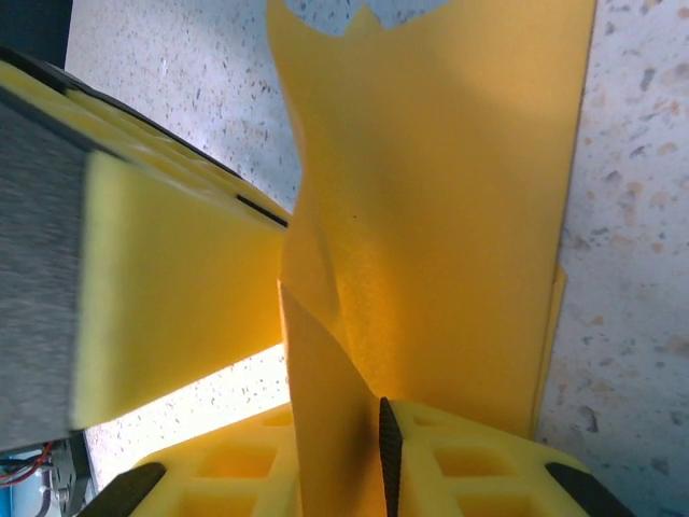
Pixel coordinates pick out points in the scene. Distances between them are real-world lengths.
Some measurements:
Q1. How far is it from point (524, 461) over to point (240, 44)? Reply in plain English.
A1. Looks like 18.1 centimeters.

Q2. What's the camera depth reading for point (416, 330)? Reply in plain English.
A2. It's 10.3 centimeters away.

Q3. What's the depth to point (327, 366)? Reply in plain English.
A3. 7.3 centimeters, roughly.

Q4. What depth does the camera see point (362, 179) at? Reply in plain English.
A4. Depth: 11.6 centimeters.

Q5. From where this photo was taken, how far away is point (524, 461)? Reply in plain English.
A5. The depth is 6.3 centimeters.

